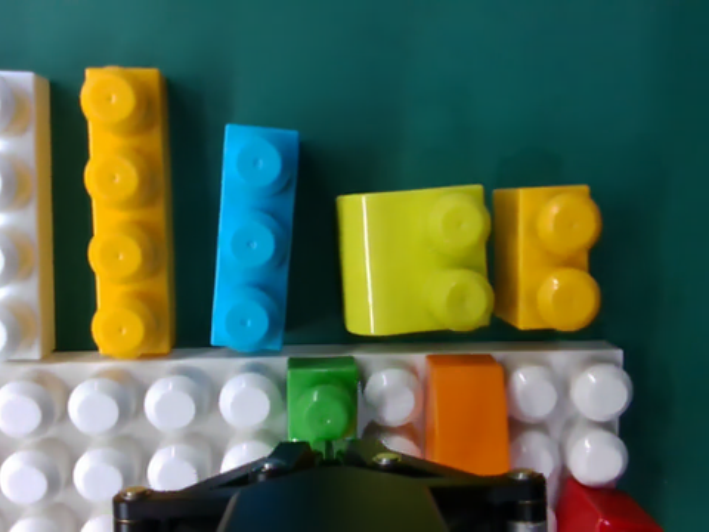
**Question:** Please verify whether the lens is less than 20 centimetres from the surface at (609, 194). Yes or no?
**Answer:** no

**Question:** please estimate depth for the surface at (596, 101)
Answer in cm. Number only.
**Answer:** 33

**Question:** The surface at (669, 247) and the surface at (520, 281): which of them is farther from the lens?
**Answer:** surface at (669, 247)

